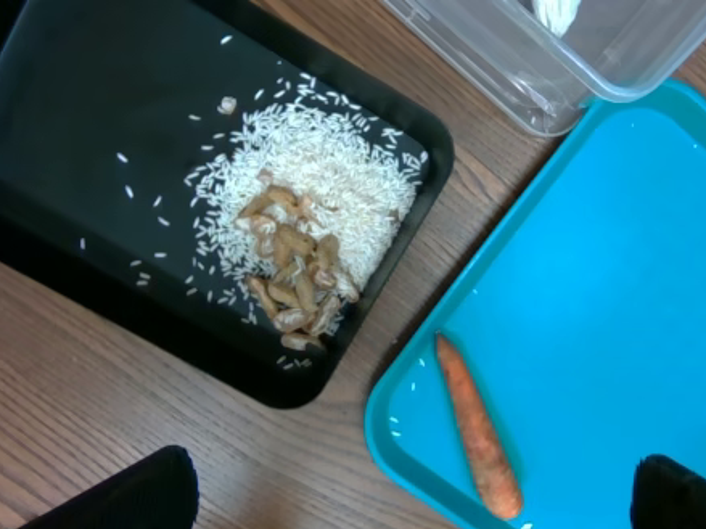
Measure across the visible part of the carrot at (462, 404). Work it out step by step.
Physical span ~ 12.1 cm
Edge pixels: (436, 341), (511, 519)
Span in pixels = sqrt((511 - 436)**2 + (519 - 341)**2) = 193 px
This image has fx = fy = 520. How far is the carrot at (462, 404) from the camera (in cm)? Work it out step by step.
Depth = focal length * physical span / span in pixels = 520 * 12.1 / 193 = 32.6 cm
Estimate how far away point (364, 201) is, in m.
0.312
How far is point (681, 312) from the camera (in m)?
0.343
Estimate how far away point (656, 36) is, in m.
0.272
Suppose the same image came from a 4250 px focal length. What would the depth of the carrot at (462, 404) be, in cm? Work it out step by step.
Depth = focal length * physical span / span in pixels = 4250 * 12.1 / 193 = 266.5 cm
